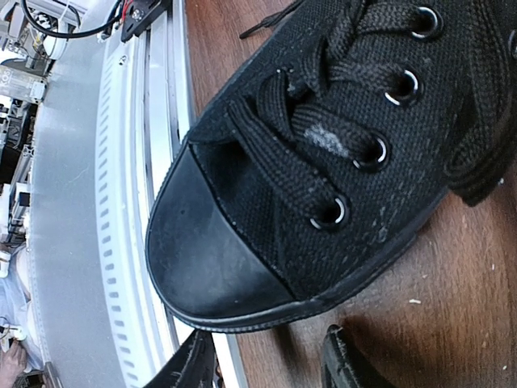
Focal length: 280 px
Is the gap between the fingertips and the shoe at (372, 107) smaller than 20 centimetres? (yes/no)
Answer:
yes
